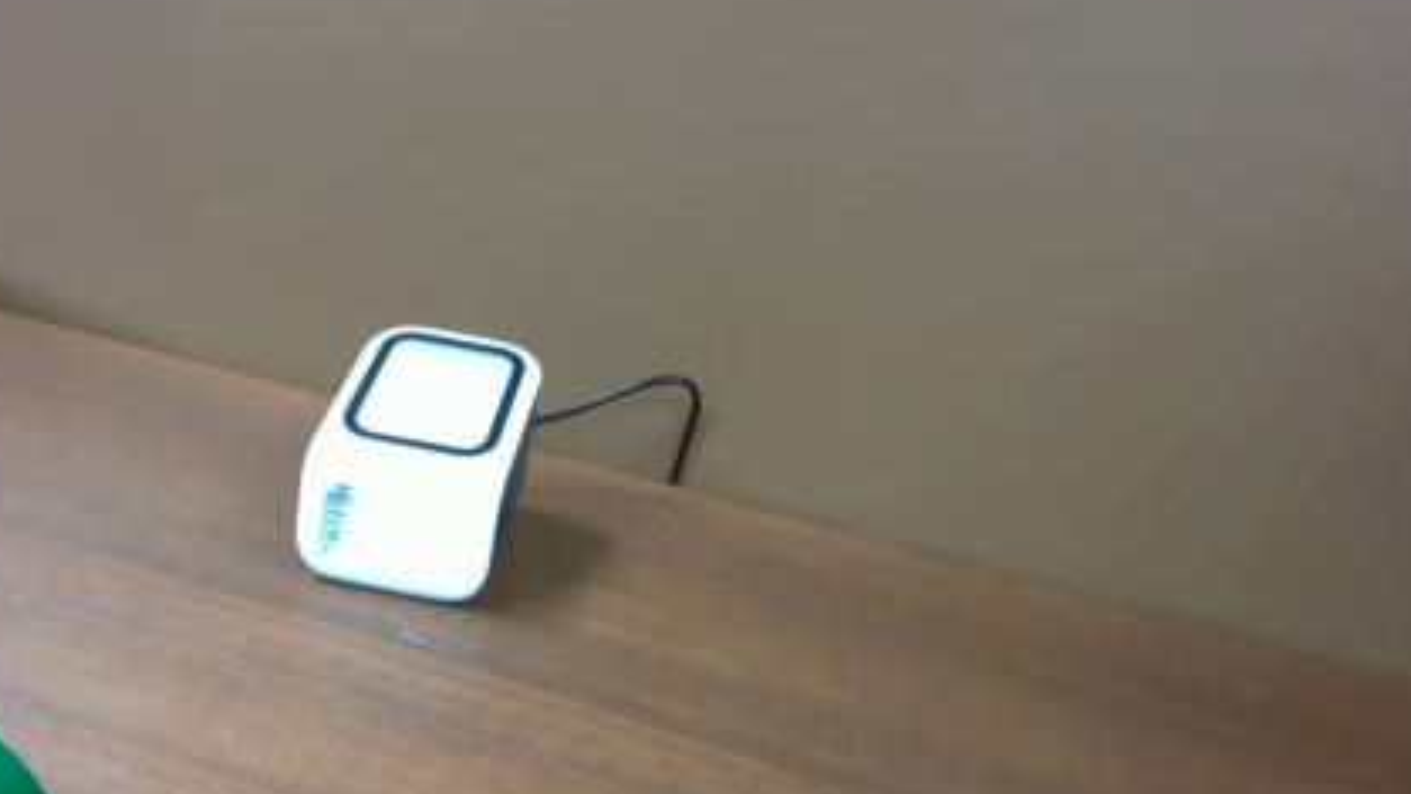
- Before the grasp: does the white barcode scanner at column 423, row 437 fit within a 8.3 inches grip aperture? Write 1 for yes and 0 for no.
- 1
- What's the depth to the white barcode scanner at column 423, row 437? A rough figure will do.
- 20 inches
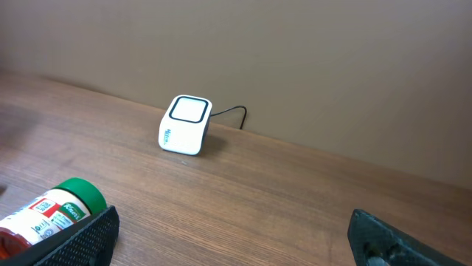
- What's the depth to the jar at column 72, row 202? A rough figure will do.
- 10 inches
